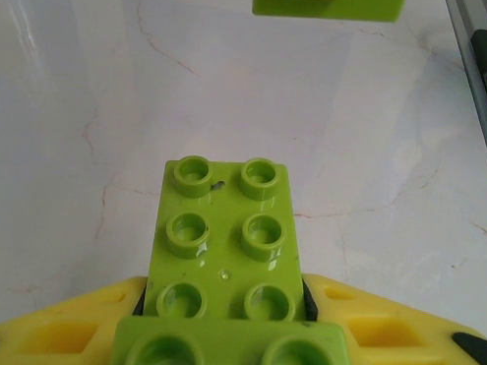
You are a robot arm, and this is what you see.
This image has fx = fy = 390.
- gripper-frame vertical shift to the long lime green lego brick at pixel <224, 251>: 1.8 centimeters up
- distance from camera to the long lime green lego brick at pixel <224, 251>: 8.1 centimeters
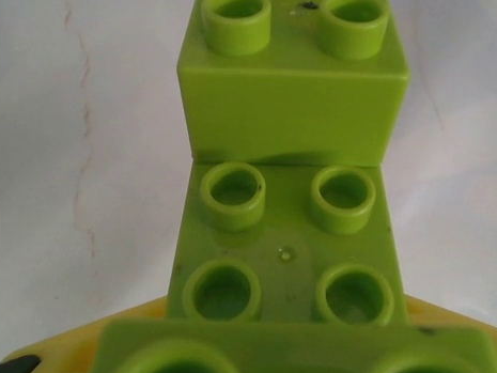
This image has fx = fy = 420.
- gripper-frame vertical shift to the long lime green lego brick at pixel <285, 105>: 4.7 centimeters up
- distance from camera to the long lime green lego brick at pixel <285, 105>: 7.5 centimeters
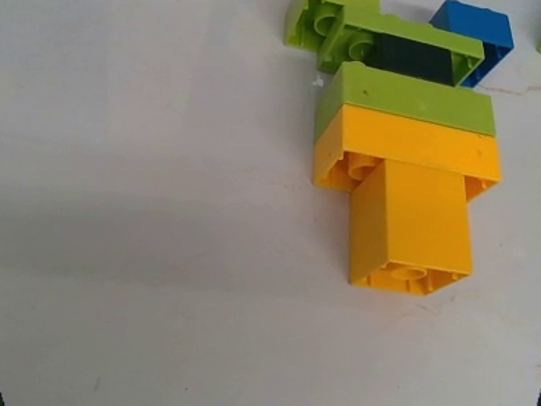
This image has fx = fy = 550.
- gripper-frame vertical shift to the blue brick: 4.1 centimeters up
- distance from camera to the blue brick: 23.1 centimeters
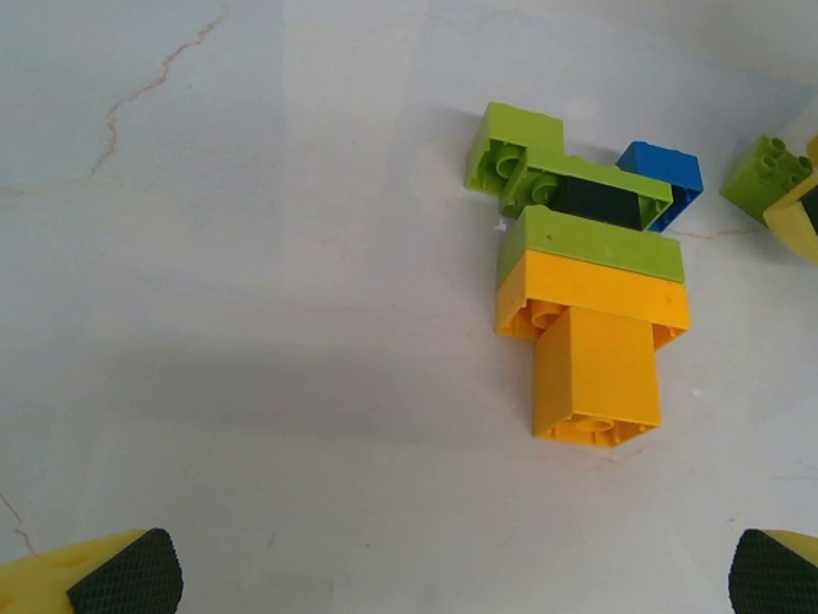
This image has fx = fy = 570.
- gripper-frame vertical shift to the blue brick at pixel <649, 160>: 4.0 centimeters up
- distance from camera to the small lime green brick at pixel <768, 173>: 26.8 centimeters
